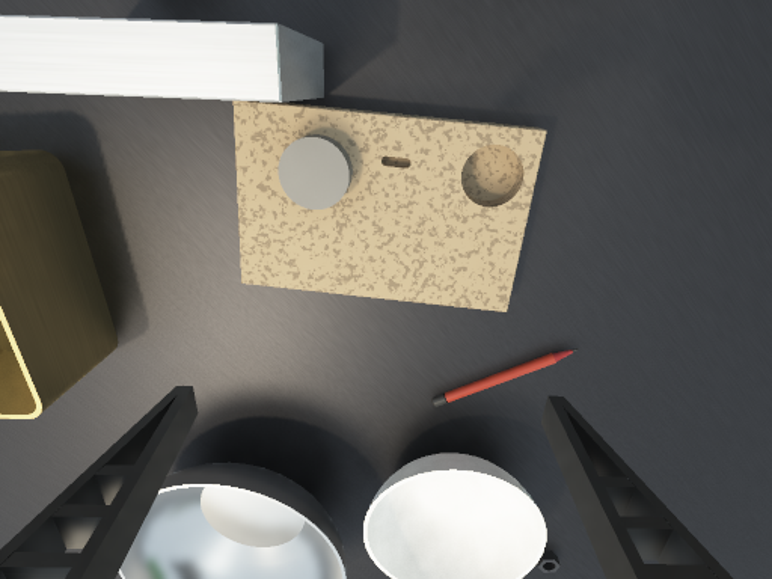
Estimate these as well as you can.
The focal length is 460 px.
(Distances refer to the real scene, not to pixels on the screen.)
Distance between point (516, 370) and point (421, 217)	0.132 m
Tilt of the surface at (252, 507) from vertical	90°
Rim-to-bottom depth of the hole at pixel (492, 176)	0.016 m
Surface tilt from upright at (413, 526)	46°
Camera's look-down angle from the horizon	66°
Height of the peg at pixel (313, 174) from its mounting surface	0.013 m
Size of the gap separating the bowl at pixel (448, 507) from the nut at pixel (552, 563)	0.053 m
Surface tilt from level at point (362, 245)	0°
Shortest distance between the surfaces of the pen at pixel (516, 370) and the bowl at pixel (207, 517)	0.113 m
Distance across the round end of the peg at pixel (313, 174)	0.039 m
